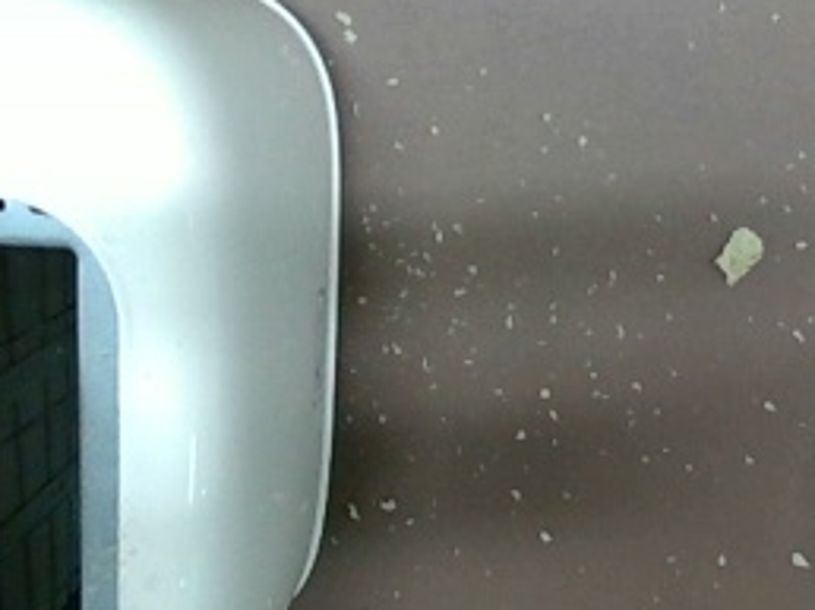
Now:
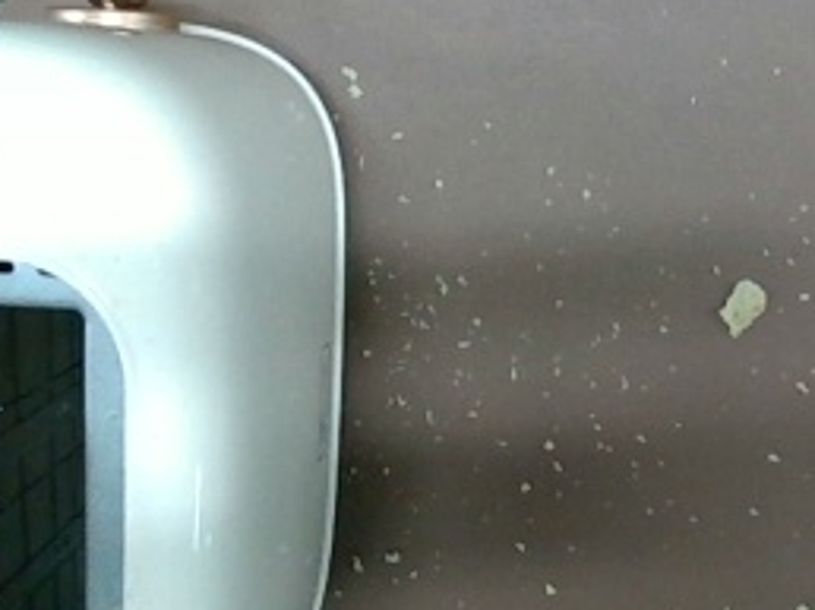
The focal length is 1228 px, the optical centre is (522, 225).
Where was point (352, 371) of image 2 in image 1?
[347, 319]
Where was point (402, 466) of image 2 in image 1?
[398, 414]
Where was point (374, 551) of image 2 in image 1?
[369, 499]
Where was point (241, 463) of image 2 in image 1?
[236, 403]
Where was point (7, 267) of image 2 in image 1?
out of view
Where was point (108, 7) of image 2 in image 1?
out of view
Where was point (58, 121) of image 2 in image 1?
[49, 56]
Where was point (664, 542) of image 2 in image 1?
[660, 489]
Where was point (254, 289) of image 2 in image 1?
[248, 229]
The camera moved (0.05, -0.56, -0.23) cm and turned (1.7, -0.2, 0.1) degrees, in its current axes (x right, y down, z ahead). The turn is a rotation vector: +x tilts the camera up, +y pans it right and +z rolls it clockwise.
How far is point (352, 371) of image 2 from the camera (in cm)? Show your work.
Match in image 1: (347, 319)
Lens distortion: small
Without the rotation = (347, 319) rotated by (-1.7, 0.2, -0.1) degrees = (351, 356)
Parallax in y = 356 − 371 = -15 px
Pixels from centre = 356 − 225 = 131 px
Depth = (focal length × move down − pixels from centre × move ahead) ÷ parallax = (1228 × (-0.56) − 131 × (-0.23)) ÷ (-15) = (-687.68 − (-30.13)) ÷ (-15) = -657.55 ÷ (-15) = 43.8 cm
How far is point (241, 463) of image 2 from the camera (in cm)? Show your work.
Match in image 1: (236, 403)
Lens distortion: small
Without the rotation = (236, 403) rotated by (-1.7, 0.2, -0.1) degrees = (240, 441)
Parallax in y = 441 − 463 = -22 px
Pixels from centre = 441 − 225 = 216 px
Depth = (focal length × move down − pixels from centre × move ahead) ÷ parallax = (1228 × (-0.56) − 216 × (-0.23)) ÷ (-22) = (-687.68 − (-49.68)) ÷ (-22) = -638 ÷ (-22) = 29.0 cm
